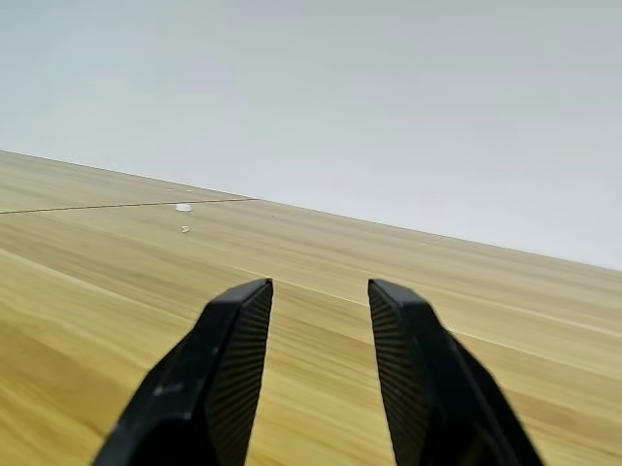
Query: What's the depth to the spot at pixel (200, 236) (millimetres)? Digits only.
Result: 413
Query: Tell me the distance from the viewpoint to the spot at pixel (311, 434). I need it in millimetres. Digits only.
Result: 158
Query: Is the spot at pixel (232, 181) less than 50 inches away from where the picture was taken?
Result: yep
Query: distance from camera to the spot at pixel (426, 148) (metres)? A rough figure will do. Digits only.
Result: 0.55
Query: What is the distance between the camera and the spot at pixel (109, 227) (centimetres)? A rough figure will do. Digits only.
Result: 39
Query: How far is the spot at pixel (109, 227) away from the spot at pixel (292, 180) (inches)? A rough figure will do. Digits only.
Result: 14
